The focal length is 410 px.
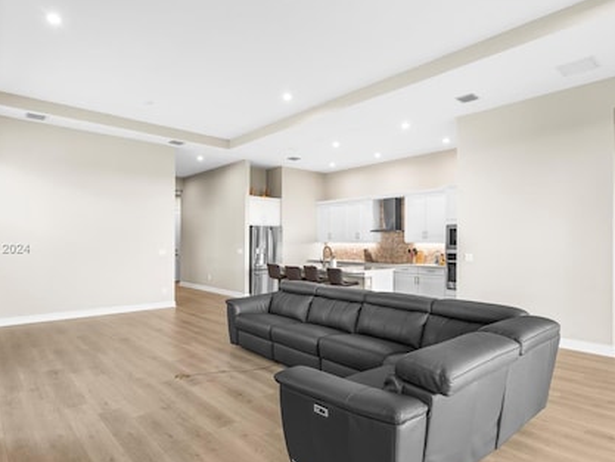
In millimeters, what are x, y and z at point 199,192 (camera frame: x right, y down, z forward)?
(-2813, -986, 10785)

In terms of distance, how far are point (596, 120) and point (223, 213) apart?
7420mm

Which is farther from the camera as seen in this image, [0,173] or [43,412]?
[0,173]

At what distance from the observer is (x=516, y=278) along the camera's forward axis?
5.30m

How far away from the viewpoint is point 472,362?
6.48 ft

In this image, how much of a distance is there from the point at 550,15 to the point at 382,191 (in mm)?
5846

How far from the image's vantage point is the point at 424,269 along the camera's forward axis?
7656 mm

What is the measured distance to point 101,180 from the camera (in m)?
7.22

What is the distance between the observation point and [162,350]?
478 centimetres

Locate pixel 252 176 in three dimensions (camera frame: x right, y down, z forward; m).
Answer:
(-1.33, -1.33, 10.13)

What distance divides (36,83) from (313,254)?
22.2 feet

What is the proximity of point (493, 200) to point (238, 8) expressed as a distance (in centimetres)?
401

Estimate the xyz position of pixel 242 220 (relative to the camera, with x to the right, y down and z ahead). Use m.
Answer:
(-1.44, -0.21, 9.13)

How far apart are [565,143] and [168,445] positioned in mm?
5262

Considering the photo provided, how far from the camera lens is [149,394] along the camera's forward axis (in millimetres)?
3406

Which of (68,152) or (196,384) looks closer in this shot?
(196,384)

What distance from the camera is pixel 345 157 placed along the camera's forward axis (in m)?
8.85

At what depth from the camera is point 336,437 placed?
6.28 feet

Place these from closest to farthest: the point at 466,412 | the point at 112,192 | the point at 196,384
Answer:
the point at 466,412 → the point at 196,384 → the point at 112,192

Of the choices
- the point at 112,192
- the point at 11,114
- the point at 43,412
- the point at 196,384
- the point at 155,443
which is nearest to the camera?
the point at 155,443

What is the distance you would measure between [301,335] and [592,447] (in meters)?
2.34

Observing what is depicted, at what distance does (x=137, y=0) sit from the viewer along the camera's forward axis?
3.52m

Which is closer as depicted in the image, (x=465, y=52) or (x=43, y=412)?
(x=43, y=412)
